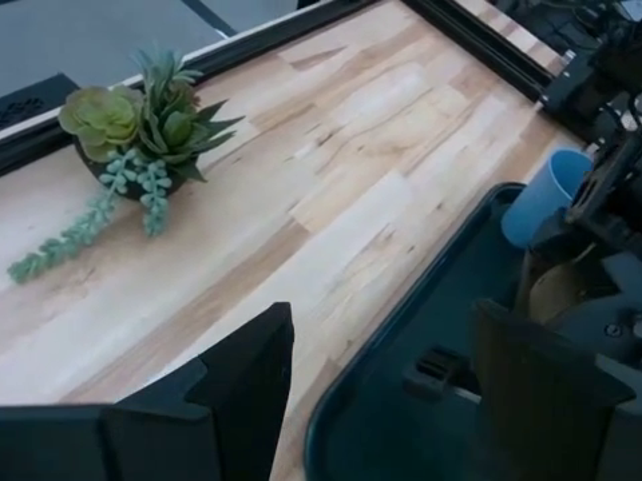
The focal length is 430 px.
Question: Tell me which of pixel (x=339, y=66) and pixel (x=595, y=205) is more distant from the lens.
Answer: pixel (x=339, y=66)

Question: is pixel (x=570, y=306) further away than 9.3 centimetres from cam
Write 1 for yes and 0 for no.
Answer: 1

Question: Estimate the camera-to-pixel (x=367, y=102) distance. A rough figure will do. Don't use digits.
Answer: fifty-eight centimetres

